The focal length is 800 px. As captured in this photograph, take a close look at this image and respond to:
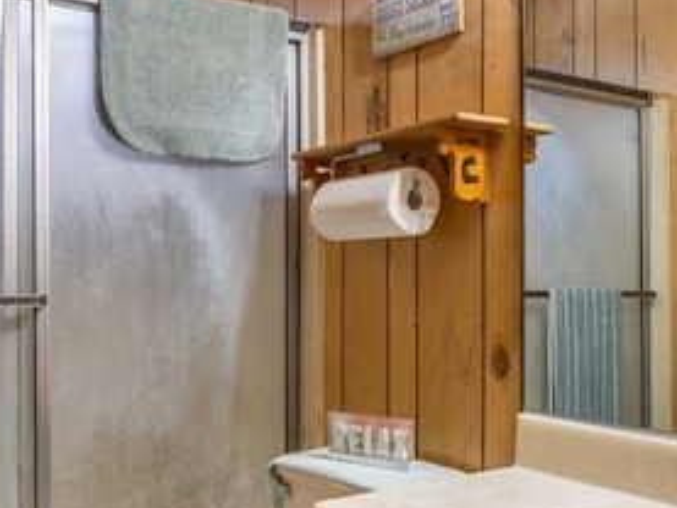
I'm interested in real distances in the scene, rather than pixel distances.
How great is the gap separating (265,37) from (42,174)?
2.30ft

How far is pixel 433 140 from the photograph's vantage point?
178 centimetres

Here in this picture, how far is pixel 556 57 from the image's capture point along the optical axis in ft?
5.46

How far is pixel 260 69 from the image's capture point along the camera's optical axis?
84.7 inches

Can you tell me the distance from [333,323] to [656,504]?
1010 mm

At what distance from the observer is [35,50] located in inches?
73.2

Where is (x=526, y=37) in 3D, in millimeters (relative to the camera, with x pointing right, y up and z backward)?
(379, 438, -1696)

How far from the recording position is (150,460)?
1.98 m

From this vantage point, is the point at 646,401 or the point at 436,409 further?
the point at 436,409

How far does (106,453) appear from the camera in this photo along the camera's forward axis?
6.26ft

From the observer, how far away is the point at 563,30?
165 centimetres

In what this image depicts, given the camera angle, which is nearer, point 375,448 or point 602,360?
point 602,360

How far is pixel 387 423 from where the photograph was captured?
1888 millimetres

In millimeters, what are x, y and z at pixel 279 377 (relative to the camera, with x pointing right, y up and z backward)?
(-166, -345, -2204)

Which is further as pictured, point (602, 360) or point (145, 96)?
point (145, 96)

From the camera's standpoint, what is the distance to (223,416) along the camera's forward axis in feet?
6.87

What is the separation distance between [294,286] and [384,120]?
52 cm

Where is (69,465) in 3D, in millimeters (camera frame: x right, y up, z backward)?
(-643, -505, -1852)

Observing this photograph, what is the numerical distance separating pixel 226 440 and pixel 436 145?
95 cm

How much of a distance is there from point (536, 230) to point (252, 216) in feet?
2.63

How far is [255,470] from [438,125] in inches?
41.8
